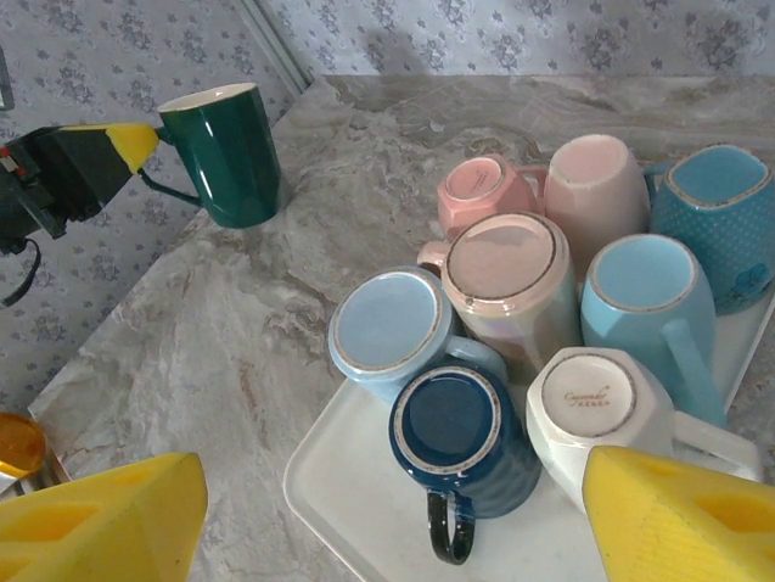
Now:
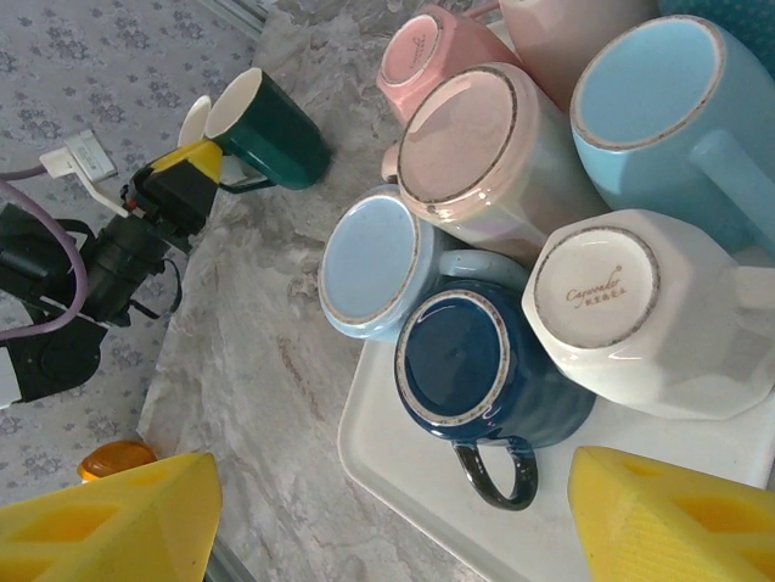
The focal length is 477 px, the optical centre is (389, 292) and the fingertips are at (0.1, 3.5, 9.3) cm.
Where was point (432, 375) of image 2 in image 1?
[426, 429]
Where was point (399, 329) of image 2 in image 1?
[402, 385]
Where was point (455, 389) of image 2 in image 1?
[444, 445]
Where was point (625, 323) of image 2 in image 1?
[606, 424]
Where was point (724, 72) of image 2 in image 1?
[694, 286]
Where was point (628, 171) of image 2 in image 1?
[619, 324]
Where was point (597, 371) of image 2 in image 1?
[576, 454]
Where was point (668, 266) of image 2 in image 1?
[643, 395]
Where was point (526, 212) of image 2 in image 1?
[534, 328]
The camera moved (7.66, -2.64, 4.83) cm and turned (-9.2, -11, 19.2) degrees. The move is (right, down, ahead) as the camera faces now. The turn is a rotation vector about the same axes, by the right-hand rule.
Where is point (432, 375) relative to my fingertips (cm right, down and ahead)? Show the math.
In image 1: (426, 429)
Lens distortion: small
With the camera's turn undone = (426, 429) rotated by (9.2, 11, -19.2) degrees = (548, 319)
Shift in x = 548 - 432 = 116 px
Pixels from centre = 548 - 389 = 159 px
Depth = (focal length × move right - pixels from centre × move ahead) / shift = (477 × 7.66 - 159 × 4.83) / 116 = (3653.82 - 767.97) / 116 = 2885.85 / 116 = 24.9 cm
Right of the camera = (x - centre x) × depth / focal length = (432 - 389) × 24.9 / 477 = 2.2 cm
Down from the camera = (y - centre y) × depth / focal length = (375 - 292) × 24.9 / 477 = 4.3 cm
Offset = (right, down, depth) - fingertips = (2.2, 4.3, 24.9) - (0.1, 3.5, 9.3) = (2.1, 0.8, 15.6) cm
Between the fingers? no
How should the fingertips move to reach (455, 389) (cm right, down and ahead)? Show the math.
In image 1: (444, 445)
Lens distortion: small
With the camera's turn undone = (444, 445) rotated by (9.2, 11, -19.2) degrees = (571, 329)
Shift in x = 571 - 455 = 116 px
Pixels from centre = 571 - 389 = 182 px
Depth = (focal length × move right - pixels from centre × move ahead) / shift = (477 × 7.66 - 182 × 4.83) / 116 = (3653.82 - 879.06) / 116 = 2774.76 / 116 = 23.9 cm
Right of the camera = (x - centre x) × depth / focal length = (455 - 389) × 23.9 / 477 = 3.3 cm
Down from the camera = (y - centre y) × depth / focal length = (389 - 292) × 23.9 / 477 = 4.9 cm
Offset = (right, down, depth) - fingertips = (3.3, 4.9, 23.9) - (0.1, 3.5, 9.3) = (3.2, 1.4, 14.6) cm
Between the fingers? no
